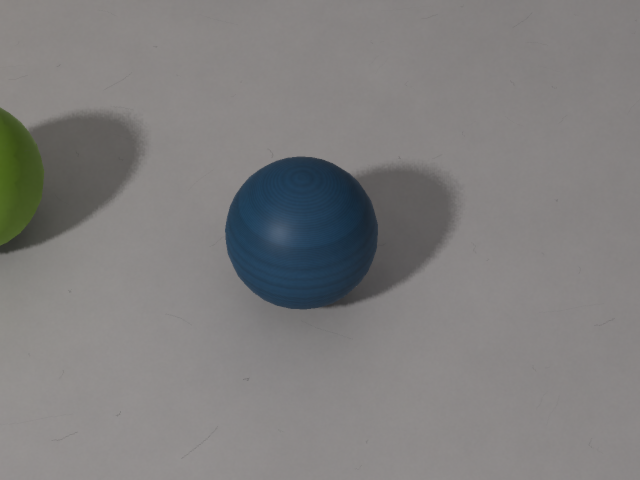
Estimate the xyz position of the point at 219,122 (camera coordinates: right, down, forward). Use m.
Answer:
(-0.045, -0.053, 0.490)

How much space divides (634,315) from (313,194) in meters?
0.136

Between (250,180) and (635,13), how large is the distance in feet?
0.859

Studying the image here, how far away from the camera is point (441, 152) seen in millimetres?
479

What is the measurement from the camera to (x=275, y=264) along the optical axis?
0.380 metres

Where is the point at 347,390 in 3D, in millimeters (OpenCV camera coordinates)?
(10, 54, 391)

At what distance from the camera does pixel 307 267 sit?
14.92 inches

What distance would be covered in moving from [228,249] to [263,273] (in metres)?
0.021

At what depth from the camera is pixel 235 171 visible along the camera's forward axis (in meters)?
0.468

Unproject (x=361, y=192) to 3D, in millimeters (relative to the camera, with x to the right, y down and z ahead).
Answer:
(15, -17, 395)

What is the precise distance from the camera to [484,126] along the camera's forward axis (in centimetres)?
49.1

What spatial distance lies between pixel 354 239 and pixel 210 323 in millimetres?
68

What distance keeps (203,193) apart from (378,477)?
15.2 centimetres

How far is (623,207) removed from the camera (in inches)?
18.01

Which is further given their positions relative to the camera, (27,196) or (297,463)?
(27,196)

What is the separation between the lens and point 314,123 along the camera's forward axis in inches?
19.32

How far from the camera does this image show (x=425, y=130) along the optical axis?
1.604ft

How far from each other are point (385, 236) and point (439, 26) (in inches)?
5.85

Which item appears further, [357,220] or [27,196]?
[27,196]

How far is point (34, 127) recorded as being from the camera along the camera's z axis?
486 millimetres
